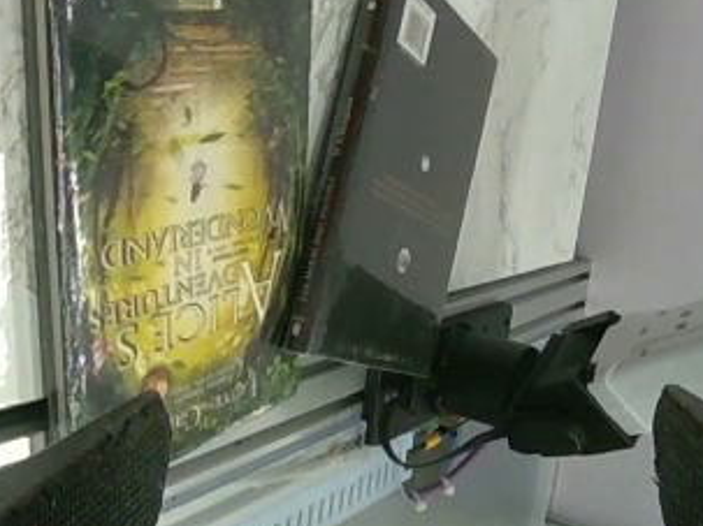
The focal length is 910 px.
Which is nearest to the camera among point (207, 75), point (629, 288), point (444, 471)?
point (207, 75)

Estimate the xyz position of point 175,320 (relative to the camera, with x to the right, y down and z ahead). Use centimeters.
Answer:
(-7.6, 2.6, 40.2)

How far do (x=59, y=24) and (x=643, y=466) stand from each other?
746mm

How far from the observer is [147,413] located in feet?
0.450

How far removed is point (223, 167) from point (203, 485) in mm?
165

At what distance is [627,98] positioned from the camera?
0.858 metres

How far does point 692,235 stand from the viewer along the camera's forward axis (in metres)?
0.843

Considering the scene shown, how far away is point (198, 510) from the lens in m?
0.462

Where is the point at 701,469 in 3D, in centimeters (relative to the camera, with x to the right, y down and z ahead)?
(4.5, 2.7, 11.4)

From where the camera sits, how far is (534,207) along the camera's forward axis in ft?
2.478

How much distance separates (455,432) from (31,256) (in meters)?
0.418

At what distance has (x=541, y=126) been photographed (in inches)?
28.88

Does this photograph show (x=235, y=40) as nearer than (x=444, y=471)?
Yes

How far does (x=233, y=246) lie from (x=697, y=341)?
255mm

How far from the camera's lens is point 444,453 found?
2.234 feet

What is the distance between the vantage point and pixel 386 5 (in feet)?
1.570

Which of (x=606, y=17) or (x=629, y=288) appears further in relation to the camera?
(x=629, y=288)

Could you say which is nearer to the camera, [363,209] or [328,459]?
[363,209]

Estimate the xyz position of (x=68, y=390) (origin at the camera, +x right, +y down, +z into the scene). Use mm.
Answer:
(-110, 50, 362)

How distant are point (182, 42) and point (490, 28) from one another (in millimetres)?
307

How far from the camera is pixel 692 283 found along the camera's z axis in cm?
85.1

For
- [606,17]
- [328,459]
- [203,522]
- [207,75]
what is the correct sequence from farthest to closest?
[606,17]
[328,459]
[203,522]
[207,75]

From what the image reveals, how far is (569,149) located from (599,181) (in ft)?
0.348
